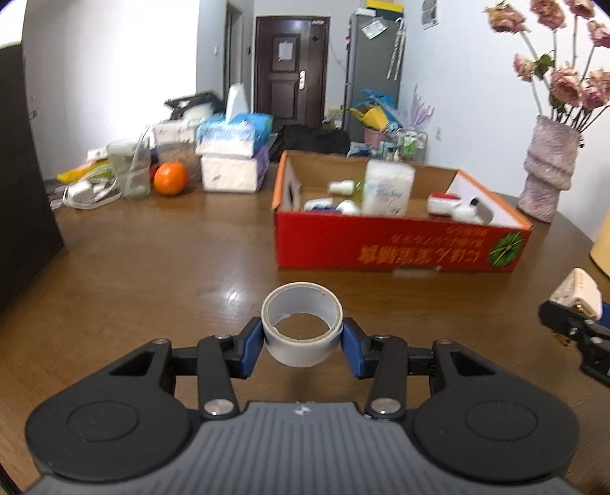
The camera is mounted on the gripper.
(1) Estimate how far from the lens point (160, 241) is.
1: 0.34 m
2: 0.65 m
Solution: 1
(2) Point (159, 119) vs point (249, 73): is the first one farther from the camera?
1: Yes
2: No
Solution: 2
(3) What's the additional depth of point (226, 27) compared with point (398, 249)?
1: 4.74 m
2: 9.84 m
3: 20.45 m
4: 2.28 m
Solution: 4
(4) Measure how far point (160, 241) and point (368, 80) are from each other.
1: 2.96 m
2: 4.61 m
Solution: 1
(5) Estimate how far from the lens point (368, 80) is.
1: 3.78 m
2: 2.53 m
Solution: 2
